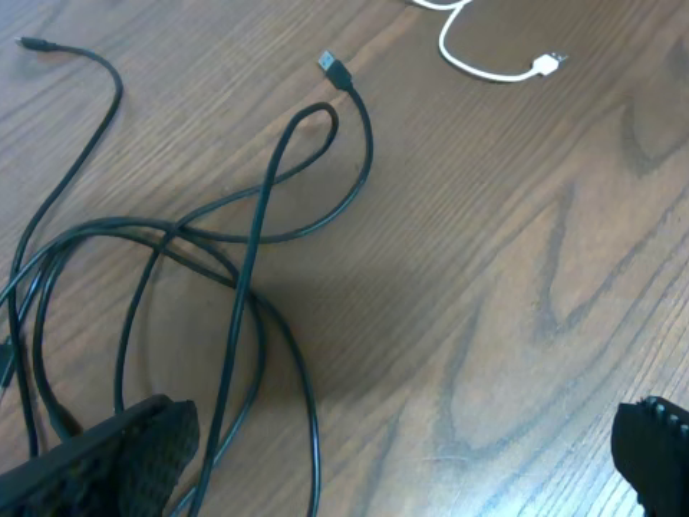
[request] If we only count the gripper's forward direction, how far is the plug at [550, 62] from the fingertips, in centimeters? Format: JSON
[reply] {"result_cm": 32.4}
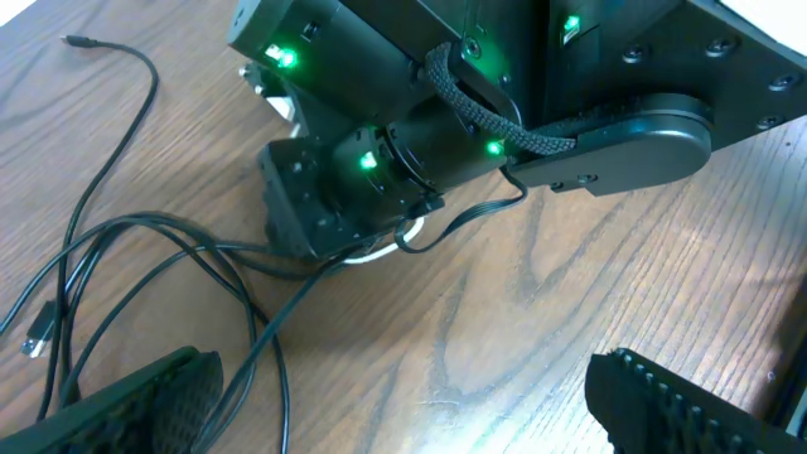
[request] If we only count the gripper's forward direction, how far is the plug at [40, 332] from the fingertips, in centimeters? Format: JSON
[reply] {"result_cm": 16.5}
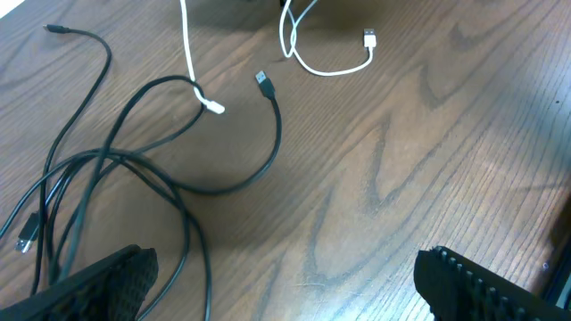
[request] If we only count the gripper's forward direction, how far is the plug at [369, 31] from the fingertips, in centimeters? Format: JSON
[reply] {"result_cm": 33.2}
